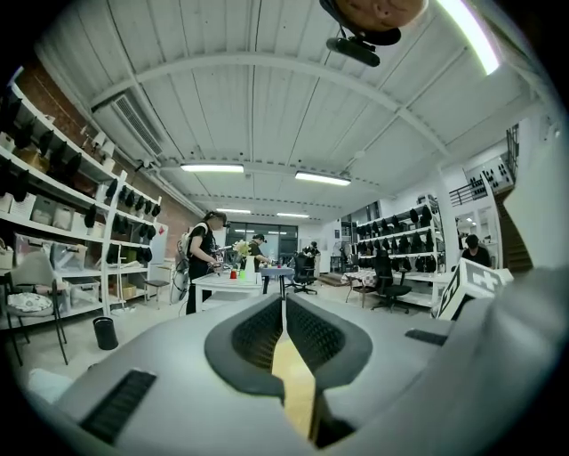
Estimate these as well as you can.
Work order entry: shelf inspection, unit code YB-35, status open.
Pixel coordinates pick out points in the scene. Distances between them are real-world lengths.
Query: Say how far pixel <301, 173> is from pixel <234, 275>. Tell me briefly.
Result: Roughly 2.12 m.
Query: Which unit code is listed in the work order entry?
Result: YB-35
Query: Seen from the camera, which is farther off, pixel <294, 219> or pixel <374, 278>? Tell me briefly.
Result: Pixel <294, 219> is further.
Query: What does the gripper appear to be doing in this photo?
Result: It seems to be holding or picking up a long, pale yellowish tool-like object between its dark textured jaws.
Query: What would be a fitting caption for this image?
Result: A fisheye view from a gripper in a busy, shelf-lined workshop.
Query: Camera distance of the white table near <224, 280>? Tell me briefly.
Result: Maybe 1.14 m.
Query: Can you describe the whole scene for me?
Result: A wide fisheye view shows a bright workshop-like room with a pale ribbed ceiling, strip lights and shelves full of items along the sides. Several people are around the room, some of them standing near tables. In the foreground, dark textured gripper jaws surround a long yellowish object.
